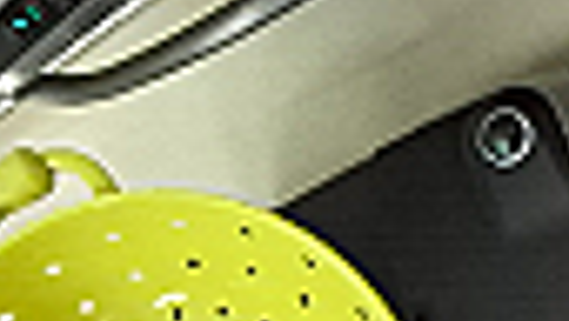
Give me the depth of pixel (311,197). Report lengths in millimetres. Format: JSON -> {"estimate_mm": 800}
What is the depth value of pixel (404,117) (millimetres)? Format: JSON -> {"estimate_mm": 960}
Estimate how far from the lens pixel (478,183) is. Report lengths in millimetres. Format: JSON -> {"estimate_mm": 584}
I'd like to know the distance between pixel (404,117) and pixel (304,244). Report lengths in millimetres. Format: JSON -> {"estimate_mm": 832}
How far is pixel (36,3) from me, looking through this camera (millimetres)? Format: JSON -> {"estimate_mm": 410}
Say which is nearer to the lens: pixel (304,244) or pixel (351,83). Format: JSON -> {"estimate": "pixel (304,244)"}
